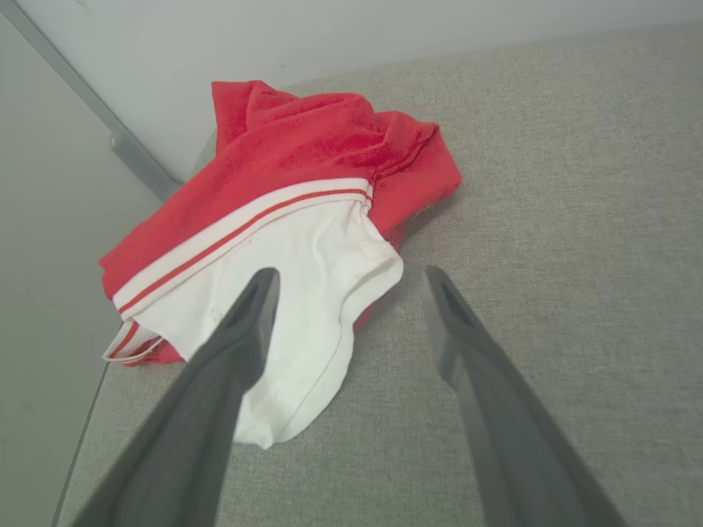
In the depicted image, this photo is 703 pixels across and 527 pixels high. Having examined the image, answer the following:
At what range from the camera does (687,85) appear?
222mm

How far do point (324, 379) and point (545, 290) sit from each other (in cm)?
12.0

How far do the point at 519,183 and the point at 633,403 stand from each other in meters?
0.13

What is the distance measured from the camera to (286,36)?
467 mm

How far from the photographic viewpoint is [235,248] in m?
0.21

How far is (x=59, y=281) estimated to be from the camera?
20.91 inches

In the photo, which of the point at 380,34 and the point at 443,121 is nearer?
the point at 443,121

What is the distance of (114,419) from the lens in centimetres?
23.0

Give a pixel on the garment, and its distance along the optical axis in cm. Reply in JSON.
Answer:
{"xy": [307, 184], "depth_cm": 19.3}

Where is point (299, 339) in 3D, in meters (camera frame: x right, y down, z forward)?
(-0.025, 0.037, 0.179)

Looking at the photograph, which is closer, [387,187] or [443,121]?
[387,187]

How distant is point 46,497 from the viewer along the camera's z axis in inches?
19.20

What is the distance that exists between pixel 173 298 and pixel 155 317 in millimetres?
13

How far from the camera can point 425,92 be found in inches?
11.25

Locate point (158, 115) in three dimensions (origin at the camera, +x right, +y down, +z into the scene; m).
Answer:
(-0.329, -0.253, 0.605)

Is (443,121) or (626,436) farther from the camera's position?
(443,121)

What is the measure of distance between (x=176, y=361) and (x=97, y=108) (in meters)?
0.57

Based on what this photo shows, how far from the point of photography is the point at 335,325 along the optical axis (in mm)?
167

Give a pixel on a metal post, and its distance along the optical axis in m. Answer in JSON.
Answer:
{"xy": [116, 138], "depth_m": 0.615}
